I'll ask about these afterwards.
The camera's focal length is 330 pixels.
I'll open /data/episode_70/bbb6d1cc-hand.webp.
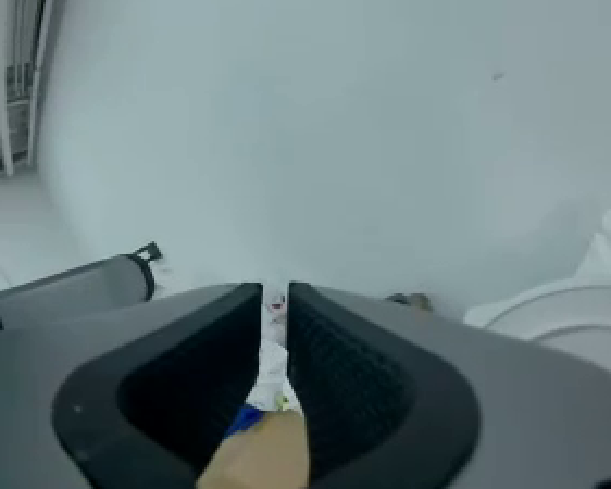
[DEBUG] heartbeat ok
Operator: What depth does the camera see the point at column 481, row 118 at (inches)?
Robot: 21.6 inches
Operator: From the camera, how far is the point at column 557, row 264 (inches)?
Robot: 24.8 inches
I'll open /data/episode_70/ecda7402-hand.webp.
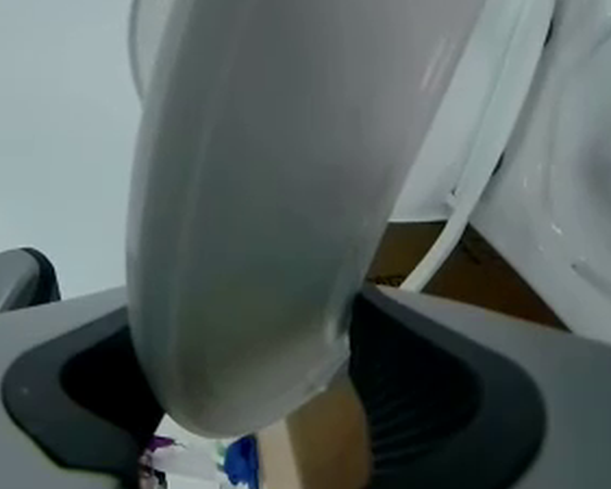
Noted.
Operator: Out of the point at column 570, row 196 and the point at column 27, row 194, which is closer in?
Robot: The point at column 570, row 196
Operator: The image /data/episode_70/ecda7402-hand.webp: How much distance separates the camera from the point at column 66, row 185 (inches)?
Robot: 23.2 inches
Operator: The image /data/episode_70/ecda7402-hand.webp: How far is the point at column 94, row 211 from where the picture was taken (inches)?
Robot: 25.6 inches
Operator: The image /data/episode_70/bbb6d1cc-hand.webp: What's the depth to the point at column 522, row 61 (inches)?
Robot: 17.8 inches
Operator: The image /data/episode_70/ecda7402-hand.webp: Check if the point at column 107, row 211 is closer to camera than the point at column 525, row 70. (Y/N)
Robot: N
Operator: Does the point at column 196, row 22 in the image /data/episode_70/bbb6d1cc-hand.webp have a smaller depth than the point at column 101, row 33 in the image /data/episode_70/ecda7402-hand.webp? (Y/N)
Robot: N
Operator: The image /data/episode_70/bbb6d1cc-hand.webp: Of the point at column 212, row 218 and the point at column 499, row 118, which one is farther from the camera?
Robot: The point at column 212, row 218
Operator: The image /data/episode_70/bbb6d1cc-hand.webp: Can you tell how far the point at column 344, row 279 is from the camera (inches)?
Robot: 39.2 inches
